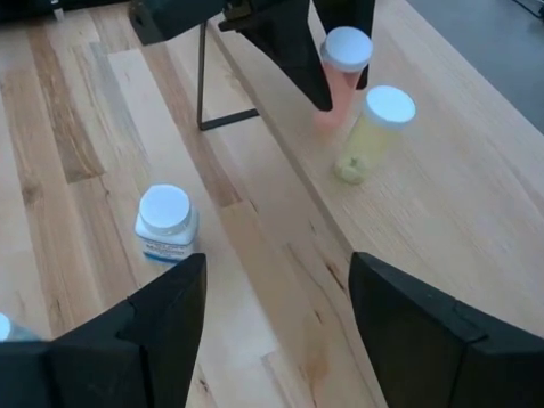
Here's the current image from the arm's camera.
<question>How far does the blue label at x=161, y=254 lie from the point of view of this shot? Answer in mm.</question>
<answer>327</answer>
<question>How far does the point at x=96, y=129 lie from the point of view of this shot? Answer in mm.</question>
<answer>415</answer>
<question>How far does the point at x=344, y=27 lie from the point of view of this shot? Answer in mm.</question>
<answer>218</answer>
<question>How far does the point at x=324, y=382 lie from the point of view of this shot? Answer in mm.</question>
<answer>320</answer>
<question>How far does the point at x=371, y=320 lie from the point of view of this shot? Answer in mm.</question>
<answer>94</answer>
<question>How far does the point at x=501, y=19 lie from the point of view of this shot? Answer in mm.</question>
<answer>2248</answer>
